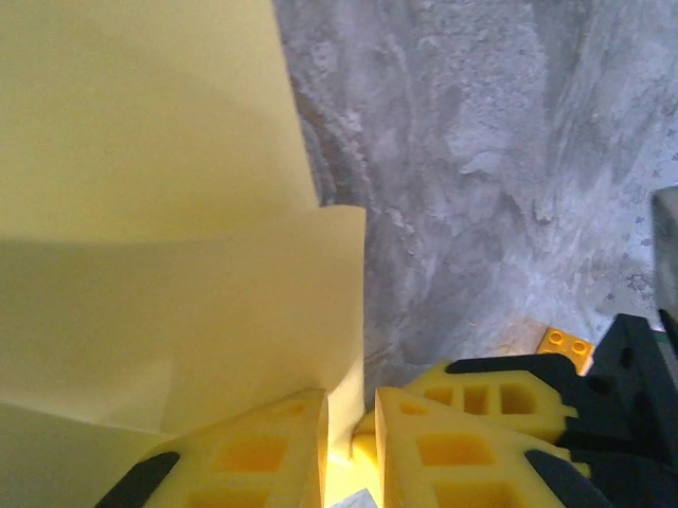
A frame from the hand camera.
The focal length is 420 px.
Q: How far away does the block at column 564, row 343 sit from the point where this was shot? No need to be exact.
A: 30 centimetres.
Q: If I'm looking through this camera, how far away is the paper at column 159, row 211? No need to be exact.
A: I'd say 6 centimetres.
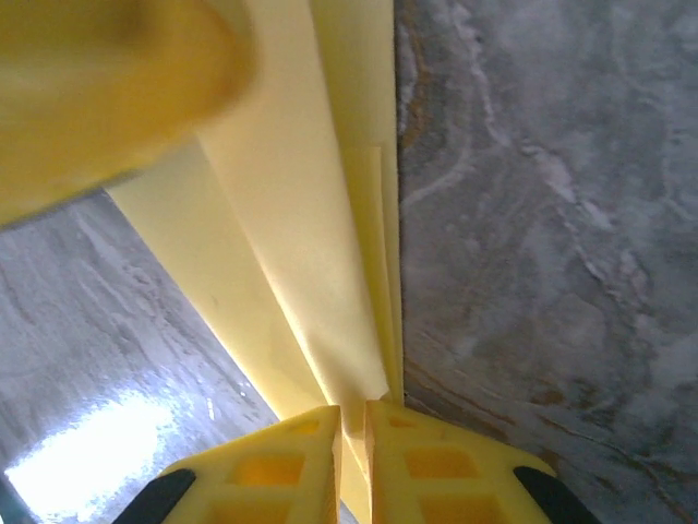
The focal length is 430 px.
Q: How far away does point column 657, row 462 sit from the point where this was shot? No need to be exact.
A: 7 centimetres.
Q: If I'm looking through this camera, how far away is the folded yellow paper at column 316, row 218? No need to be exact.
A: I'd say 8 centimetres.
